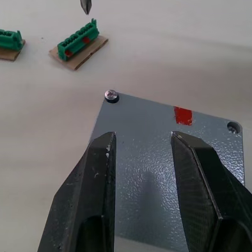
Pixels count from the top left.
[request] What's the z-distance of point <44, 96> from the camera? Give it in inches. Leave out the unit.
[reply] 7.5
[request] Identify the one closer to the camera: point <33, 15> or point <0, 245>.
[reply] point <0, 245>
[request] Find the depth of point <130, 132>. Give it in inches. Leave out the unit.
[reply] 5.0
